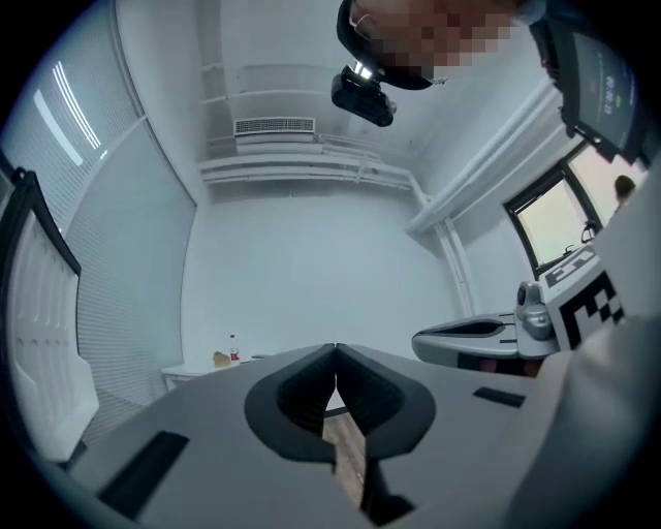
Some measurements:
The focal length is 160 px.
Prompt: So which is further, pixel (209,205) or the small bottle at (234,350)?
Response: Pixel (209,205) is the farther one.

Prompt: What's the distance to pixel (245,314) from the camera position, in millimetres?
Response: Close to 1338 mm.

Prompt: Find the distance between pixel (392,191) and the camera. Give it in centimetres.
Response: It's 240.6 cm away.

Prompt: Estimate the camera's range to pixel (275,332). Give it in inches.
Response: Looks like 53.6 in.

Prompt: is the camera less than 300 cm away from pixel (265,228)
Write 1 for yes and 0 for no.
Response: 1

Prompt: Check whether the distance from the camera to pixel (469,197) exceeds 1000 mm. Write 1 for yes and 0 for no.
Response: 1

